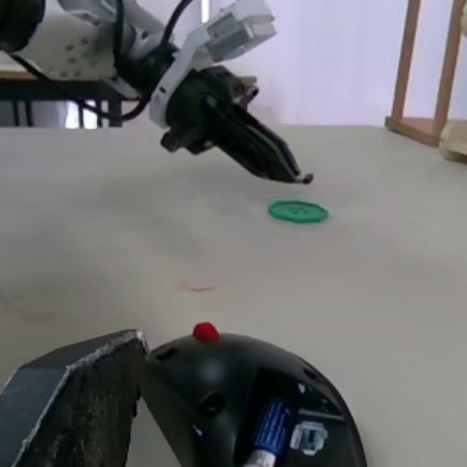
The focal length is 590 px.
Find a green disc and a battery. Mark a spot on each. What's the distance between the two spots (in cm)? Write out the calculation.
Green disc: at (290, 209), depth ≈ 47.6 cm
Battery: at (278, 414), depth ≈ 20.3 cm
Offset in the image plane ≈ 11.5 cm
Depth offset = 47.6 - 20.3 = 27.3 cm
Straight-line distance = √(offset in the image plane² + depth offset²) = √(11.5² + 27.3²) = 29.6 cm
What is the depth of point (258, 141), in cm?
44.9
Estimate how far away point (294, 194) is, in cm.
52.9
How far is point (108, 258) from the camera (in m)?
0.371
